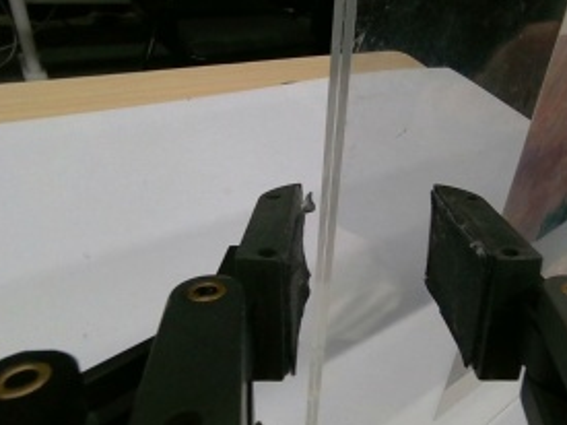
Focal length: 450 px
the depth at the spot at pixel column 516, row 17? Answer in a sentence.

The depth of the spot at pixel column 516, row 17 is 109 millimetres.

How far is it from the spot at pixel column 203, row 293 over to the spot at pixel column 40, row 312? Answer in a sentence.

The direct distance between the spot at pixel column 203, row 293 and the spot at pixel column 40, row 312 works out to 239 millimetres.

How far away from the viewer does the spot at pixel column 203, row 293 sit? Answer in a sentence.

As far as I can tell, the spot at pixel column 203, row 293 is 75 millimetres from the camera.

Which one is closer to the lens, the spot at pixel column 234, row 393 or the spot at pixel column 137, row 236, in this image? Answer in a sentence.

Between the spot at pixel column 234, row 393 and the spot at pixel column 137, row 236, the lens is nearest to the spot at pixel column 234, row 393.

